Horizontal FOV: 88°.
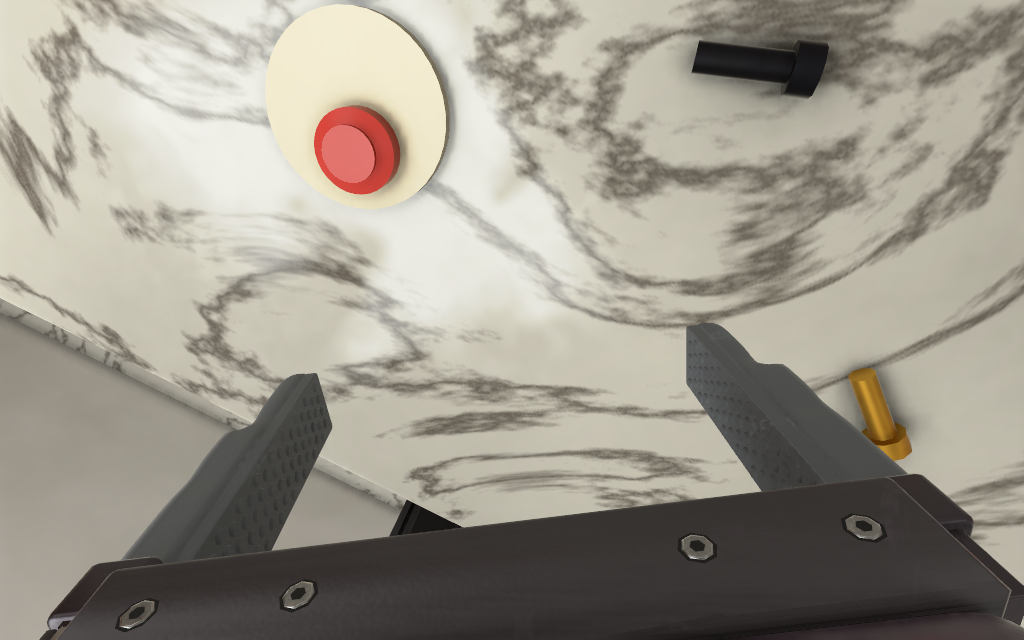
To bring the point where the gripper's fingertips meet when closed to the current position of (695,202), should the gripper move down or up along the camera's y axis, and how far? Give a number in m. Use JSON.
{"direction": "up", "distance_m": 0.072}

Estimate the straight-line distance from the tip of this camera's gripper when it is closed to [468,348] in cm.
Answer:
14.5

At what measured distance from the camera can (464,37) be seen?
0.232 meters

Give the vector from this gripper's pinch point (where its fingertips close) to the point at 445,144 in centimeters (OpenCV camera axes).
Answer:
(-2.9, -10.1, 8.8)

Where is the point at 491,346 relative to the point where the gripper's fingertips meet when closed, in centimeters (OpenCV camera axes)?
(-0.9, -0.3, 14.0)

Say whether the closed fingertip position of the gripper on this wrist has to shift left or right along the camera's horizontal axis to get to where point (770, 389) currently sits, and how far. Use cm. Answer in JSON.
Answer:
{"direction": "right", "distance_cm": 6.0}

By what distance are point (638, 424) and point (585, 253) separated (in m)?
0.109

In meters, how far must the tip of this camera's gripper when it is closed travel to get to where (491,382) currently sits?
0.153

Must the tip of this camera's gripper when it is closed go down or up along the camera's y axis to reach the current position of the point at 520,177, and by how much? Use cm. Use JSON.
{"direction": "up", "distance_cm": 8.6}

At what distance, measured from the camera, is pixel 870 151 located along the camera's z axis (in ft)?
0.732

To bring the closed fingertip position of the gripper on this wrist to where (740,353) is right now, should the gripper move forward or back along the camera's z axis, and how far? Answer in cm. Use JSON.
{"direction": "back", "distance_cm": 2.5}

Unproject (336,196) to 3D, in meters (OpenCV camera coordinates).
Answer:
(-0.090, -0.063, 0.271)

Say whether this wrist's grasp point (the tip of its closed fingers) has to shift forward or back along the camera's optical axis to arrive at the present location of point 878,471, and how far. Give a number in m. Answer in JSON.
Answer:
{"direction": "back", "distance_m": 0.071}

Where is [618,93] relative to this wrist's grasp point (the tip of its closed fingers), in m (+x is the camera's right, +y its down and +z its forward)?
(0.049, -0.116, 0.068)

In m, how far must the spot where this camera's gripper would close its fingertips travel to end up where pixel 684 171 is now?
0.140

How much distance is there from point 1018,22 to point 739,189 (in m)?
0.107

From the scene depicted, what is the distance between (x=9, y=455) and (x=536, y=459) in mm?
1471

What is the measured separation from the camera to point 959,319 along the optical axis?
24.8 cm

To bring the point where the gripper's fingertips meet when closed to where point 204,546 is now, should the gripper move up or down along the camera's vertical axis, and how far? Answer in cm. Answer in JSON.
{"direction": "down", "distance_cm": 2.4}

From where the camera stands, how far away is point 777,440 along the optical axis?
0.108m
